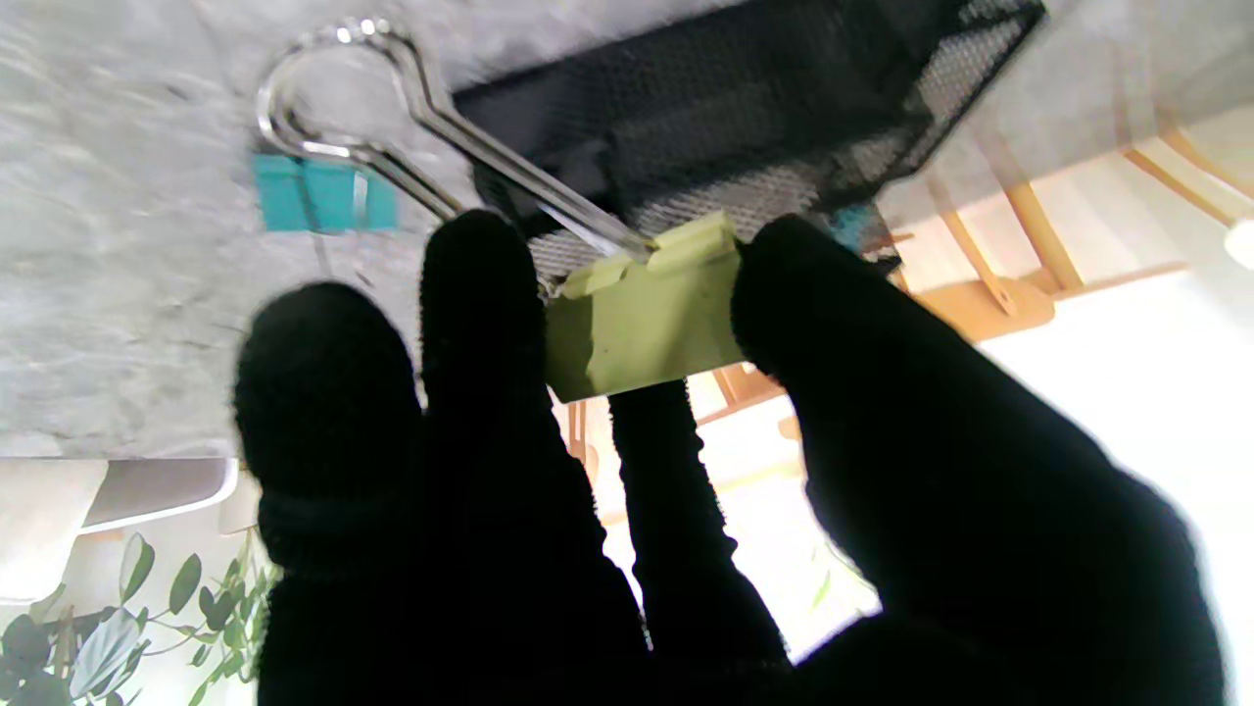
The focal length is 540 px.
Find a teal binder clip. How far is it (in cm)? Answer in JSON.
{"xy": [324, 192], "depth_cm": 20.8}
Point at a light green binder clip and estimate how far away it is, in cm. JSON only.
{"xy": [647, 319], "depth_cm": 11.0}
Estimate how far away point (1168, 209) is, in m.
0.403
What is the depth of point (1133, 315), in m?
0.381
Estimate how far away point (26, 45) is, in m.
0.138
